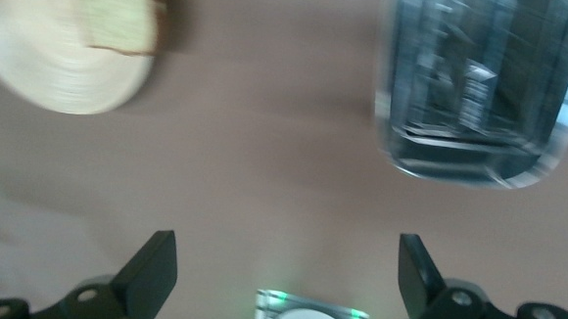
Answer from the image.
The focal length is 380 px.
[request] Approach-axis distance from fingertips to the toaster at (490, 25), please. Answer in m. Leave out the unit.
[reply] 0.135
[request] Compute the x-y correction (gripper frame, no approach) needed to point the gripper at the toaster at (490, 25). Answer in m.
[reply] right: 0.145, up: 0.104
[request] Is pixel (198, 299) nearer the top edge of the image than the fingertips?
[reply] no
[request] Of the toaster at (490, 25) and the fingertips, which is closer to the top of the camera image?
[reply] the toaster at (490, 25)
